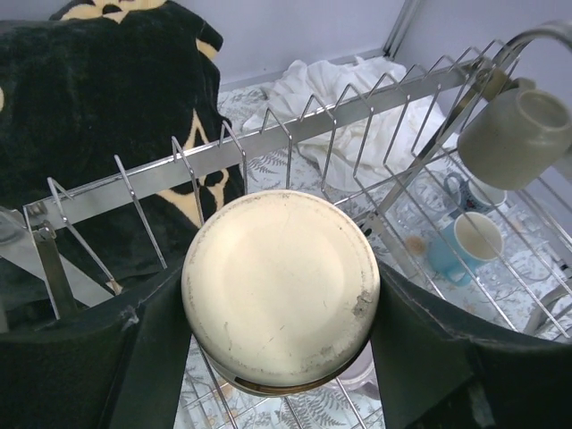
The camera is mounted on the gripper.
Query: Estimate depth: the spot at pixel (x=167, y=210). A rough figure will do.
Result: 40cm
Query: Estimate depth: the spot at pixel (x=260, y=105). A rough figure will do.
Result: 73cm
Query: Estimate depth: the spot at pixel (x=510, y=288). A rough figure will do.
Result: 62cm
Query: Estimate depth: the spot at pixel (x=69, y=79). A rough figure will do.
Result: 36cm
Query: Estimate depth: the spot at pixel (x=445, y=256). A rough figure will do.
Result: 58cm
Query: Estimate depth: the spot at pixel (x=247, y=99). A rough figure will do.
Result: 73cm
